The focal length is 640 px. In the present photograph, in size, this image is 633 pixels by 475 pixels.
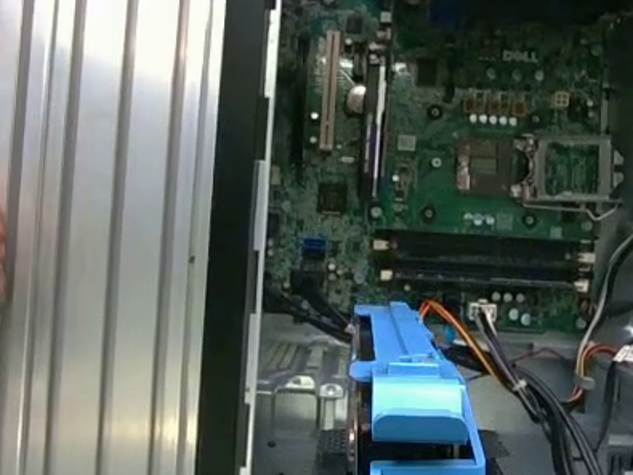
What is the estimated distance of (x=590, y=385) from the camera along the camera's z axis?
1.398 ft

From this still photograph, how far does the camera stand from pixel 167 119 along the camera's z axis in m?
0.493

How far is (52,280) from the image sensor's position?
1.641 feet

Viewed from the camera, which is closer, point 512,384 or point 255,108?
point 255,108

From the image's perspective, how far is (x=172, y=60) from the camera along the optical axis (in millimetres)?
492

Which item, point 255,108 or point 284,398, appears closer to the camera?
point 255,108

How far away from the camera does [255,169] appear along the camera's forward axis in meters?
0.315

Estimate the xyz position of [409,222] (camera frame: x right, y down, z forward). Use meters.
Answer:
(0.068, -0.011, 0.463)

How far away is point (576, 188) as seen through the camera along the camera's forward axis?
453 millimetres

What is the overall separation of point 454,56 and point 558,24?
0.083 meters

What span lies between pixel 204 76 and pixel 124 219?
0.125 m

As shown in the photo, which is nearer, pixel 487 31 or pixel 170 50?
pixel 487 31

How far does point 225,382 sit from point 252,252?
64mm

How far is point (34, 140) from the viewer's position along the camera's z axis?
1.639ft

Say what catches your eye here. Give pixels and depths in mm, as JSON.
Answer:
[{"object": "blue rail", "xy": [415, 467], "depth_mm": 117}]

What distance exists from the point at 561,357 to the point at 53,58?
448 millimetres

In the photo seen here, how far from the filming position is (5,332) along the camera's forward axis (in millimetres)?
504

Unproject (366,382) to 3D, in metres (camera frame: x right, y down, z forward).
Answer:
(0.011, 0.032, 0.142)
